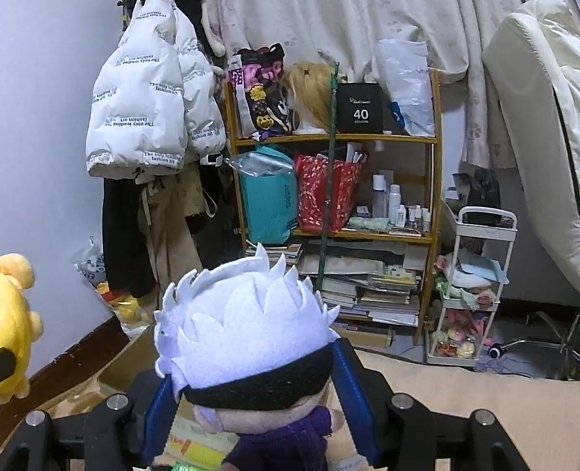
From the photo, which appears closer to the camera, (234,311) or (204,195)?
(234,311)

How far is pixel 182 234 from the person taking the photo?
102.8 centimetres

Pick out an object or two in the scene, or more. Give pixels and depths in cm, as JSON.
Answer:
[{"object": "white-haired doll", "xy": [257, 362], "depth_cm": 8.7}]

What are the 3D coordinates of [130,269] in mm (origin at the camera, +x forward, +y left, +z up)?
(942, 564, -112)

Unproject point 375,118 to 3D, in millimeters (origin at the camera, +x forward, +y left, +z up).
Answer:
(853, -272, 368)

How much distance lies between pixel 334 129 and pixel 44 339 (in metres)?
1.312

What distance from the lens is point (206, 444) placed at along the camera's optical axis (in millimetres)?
221

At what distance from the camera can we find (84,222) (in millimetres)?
996

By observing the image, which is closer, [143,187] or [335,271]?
[143,187]

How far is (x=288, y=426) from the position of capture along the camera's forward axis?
9.2cm

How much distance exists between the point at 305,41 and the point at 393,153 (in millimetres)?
556

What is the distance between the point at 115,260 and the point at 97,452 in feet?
3.421

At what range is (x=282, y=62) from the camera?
0.895m

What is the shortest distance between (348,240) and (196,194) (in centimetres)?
57.6

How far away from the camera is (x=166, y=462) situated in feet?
0.817

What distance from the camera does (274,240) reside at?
1.025m

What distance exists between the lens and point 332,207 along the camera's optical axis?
950 millimetres
